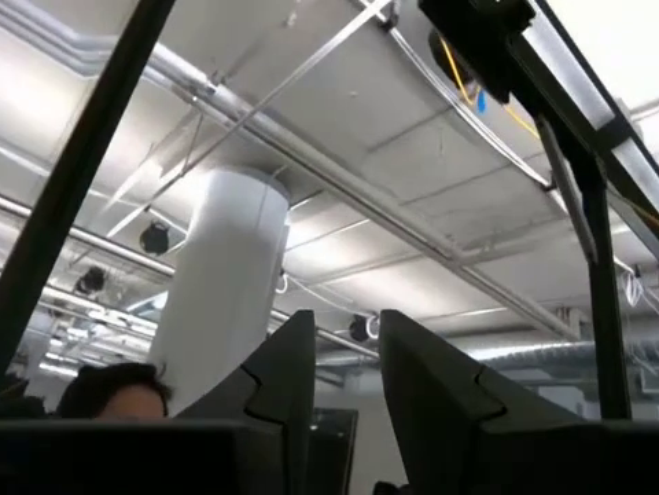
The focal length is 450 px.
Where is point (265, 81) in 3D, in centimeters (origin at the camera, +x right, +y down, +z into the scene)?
(-35.2, -90.7, 242.4)

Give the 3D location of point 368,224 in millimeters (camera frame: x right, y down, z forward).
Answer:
(309, -182, 3591)

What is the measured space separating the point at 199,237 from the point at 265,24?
4.890 ft

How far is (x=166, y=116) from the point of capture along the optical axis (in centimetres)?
283.1

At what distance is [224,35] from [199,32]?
126 millimetres

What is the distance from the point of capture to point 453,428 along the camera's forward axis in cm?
6.7

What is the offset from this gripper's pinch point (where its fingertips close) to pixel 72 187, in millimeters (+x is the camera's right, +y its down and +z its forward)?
(-149, -52, 130)

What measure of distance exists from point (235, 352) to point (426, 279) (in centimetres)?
217.1

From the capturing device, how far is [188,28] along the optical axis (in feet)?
7.176

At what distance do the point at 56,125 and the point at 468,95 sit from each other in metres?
2.626

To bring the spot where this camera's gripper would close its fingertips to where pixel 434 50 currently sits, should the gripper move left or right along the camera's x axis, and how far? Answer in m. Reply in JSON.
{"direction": "right", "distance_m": 0.498}

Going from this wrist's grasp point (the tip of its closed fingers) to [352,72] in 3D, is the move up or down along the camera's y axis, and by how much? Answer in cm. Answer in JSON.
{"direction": "up", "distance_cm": 93.5}

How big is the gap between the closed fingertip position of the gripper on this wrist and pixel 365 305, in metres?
4.928

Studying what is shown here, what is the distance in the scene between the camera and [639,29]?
6.182 ft

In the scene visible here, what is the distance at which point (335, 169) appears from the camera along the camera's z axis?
2919mm

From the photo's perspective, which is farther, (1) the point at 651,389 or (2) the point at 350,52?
(1) the point at 651,389

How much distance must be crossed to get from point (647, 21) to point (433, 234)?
6.090 ft

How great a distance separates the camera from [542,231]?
323.9 centimetres

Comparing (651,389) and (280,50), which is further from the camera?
(651,389)

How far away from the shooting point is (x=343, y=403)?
594.1 centimetres

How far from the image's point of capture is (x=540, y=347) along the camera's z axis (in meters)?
4.635

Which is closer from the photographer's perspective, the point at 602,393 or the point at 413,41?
the point at 602,393

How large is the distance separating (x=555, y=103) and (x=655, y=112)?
180.1 cm

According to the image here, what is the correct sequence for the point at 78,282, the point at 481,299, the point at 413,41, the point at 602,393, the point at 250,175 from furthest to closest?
the point at 78,282
the point at 481,299
the point at 250,175
the point at 413,41
the point at 602,393

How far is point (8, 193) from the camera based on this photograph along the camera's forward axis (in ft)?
11.986

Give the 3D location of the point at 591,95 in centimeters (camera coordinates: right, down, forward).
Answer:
(73.7, -42.8, 127.7)

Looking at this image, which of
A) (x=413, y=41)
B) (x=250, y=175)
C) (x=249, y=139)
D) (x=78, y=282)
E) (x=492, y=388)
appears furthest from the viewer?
(x=78, y=282)
